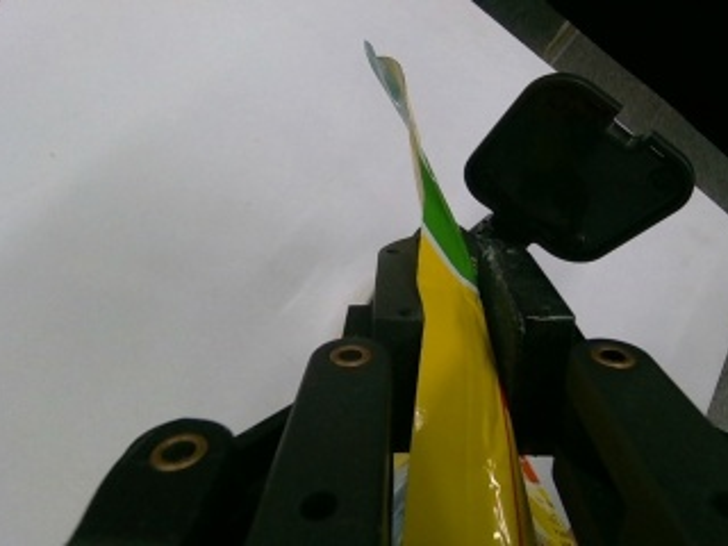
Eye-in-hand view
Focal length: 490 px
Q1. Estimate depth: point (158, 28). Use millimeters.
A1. 312

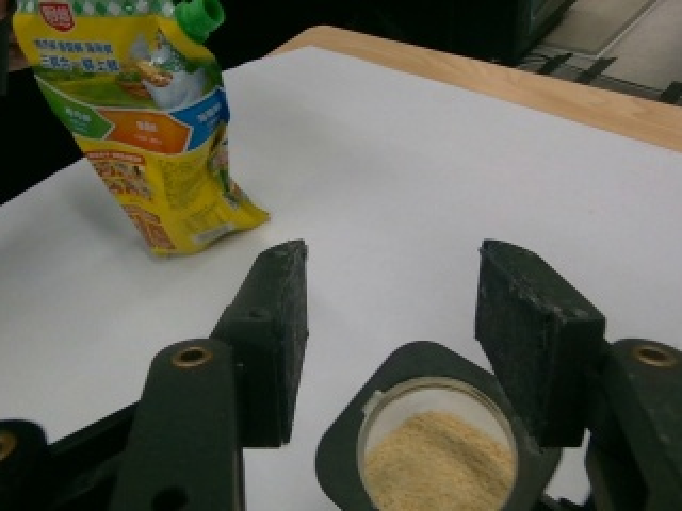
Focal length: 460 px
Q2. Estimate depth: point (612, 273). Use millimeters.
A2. 282

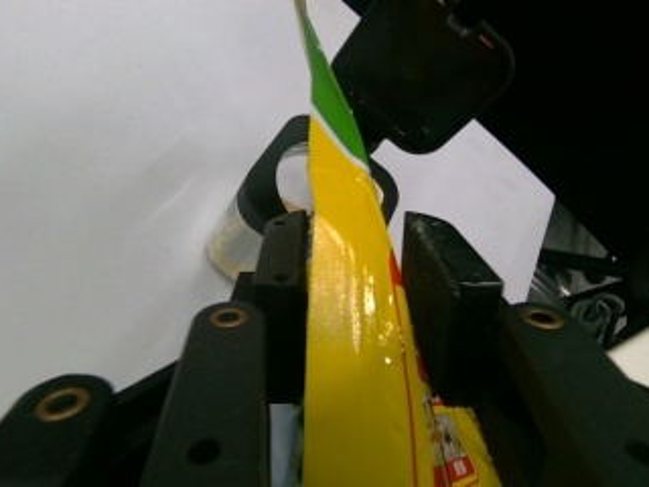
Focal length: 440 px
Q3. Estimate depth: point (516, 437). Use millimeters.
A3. 68

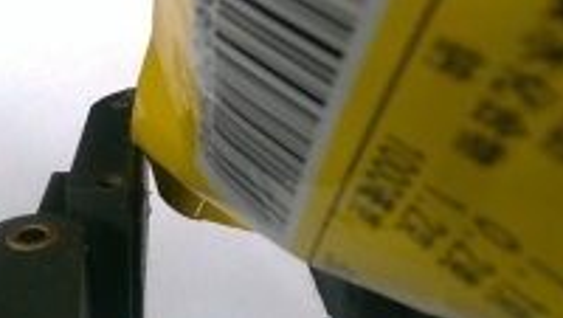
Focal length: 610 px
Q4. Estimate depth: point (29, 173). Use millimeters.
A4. 268

